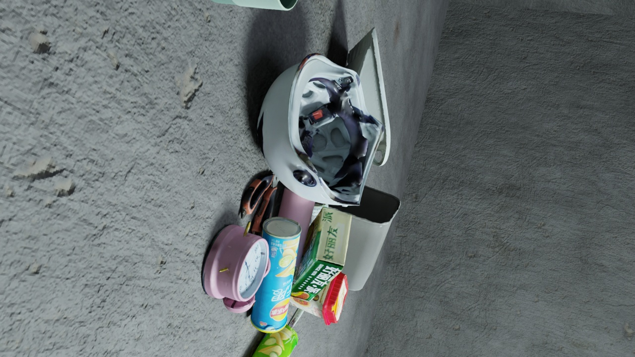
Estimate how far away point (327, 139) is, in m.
0.69
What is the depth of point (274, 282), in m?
0.80
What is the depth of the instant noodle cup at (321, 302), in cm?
107.7
